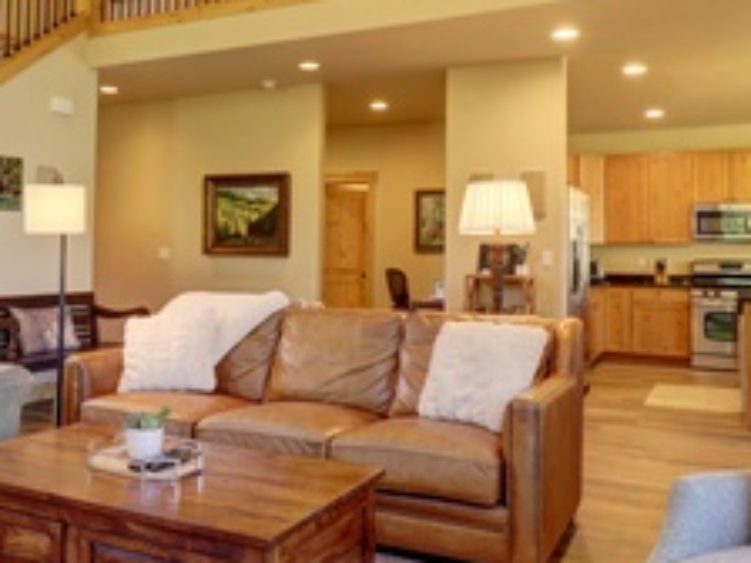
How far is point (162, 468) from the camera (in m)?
2.545
